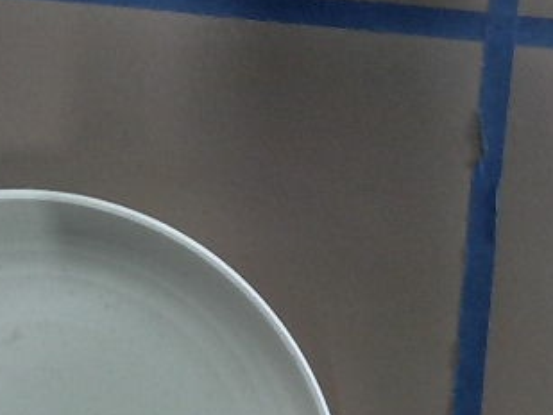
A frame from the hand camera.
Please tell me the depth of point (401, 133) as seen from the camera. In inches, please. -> Its depth is about 11.1 in.
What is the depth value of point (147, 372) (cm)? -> 27.8 cm, roughly.
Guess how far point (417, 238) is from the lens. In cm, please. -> Looks like 28.2 cm.
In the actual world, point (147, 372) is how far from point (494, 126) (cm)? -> ~14.4 cm
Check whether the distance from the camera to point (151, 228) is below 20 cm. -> no
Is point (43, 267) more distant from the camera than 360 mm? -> no
